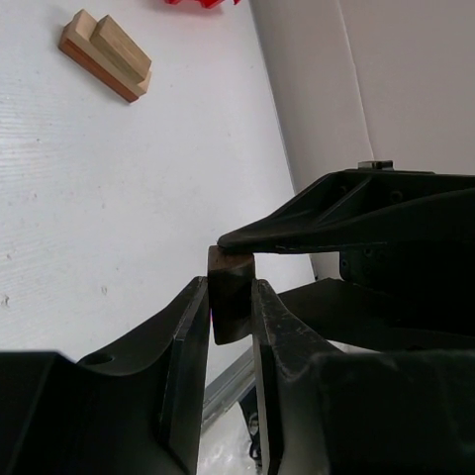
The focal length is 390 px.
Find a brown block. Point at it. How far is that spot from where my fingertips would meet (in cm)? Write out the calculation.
Where the fingertips would meet: pixel (230, 285), depth ≈ 14.9 cm
Brown block: pixel (109, 39), depth ≈ 35.9 cm
Forward = object depth - fingertip depth = 35.9 - 14.9 = 21.0 cm
Right of the fingertips ≈ -12.2 cm
Down from the fingertips ≈ -20.7 cm
Straight-line distance = √(forward² + right² + down²) = √(21.0² + (-12.2)² + (-20.7)²) = 31.9 cm
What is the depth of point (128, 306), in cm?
39.0
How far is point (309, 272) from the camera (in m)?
0.764
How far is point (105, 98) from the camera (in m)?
0.401
